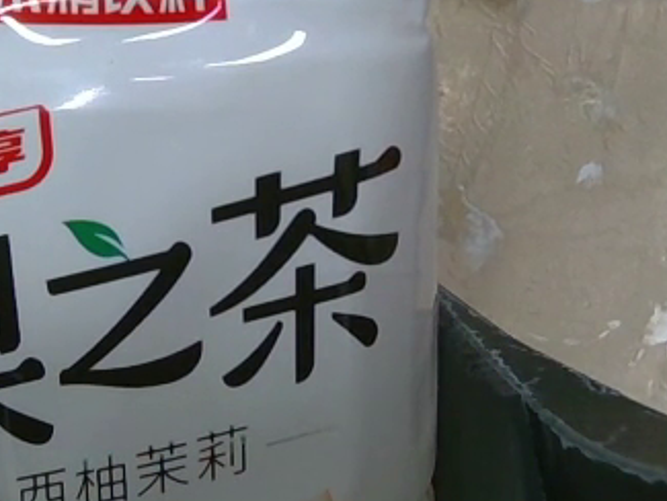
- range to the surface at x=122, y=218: 3 in.
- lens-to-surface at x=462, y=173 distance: 13 in.
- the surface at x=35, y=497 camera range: 4 in.
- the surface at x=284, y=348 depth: 4 in.
